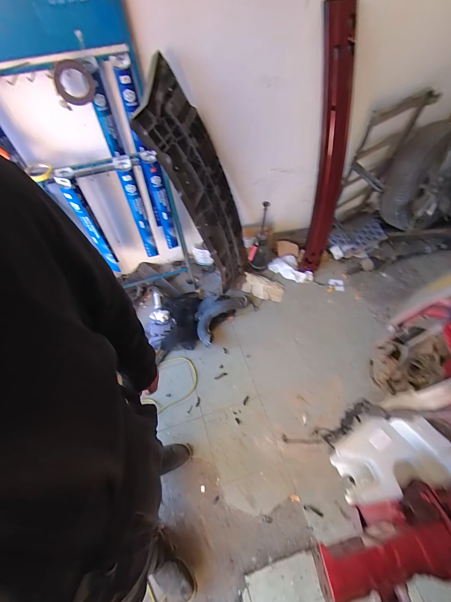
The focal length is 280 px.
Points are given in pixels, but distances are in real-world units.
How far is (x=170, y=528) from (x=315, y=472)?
2.220 feet

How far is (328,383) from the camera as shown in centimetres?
142.9

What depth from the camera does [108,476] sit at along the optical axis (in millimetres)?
268

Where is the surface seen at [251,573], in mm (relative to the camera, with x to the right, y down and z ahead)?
(102, 1067, 1084)

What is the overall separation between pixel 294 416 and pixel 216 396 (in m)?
0.400

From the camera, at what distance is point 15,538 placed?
7.25 inches

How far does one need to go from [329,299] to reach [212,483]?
1.199 metres

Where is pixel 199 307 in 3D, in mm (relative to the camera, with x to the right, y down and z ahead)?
(-154, 36, 1633)

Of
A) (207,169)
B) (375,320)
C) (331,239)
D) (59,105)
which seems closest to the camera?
(59,105)

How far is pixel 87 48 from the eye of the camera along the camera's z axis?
2.932 feet

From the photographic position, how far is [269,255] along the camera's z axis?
5.885 feet

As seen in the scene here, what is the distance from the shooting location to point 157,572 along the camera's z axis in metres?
1.033

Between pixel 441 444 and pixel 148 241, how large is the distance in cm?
135.6

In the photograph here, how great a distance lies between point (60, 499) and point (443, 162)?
2.243m

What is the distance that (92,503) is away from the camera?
247 mm

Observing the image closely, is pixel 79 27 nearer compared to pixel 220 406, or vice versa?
pixel 79 27

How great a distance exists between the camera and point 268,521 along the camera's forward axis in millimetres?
1160

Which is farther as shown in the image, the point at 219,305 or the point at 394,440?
the point at 219,305

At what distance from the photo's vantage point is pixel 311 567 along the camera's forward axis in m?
1.078

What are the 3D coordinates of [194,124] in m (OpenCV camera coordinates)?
(-0.131, -0.745, 1.164)

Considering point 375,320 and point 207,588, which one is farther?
point 375,320

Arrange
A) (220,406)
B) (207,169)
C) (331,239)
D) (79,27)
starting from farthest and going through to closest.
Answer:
(331,239) → (220,406) → (207,169) → (79,27)

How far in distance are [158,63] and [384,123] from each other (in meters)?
1.148
